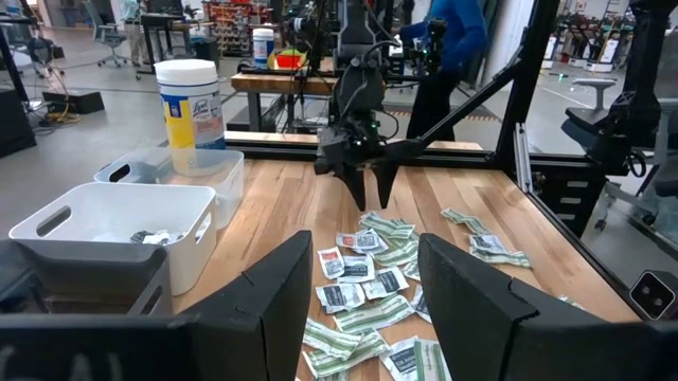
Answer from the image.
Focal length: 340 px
How many cm is the small white packet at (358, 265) from the camera along each axis? The axes are x right, y down, z forward; give signed x, y, z.
(2.4, 9.7, 46.3)
Express the location of the green-and-white strip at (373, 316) relative to the camera as a 3D vector in cm, with the axes being x right, y down, z forward.
(3.7, 13.9, 38.7)
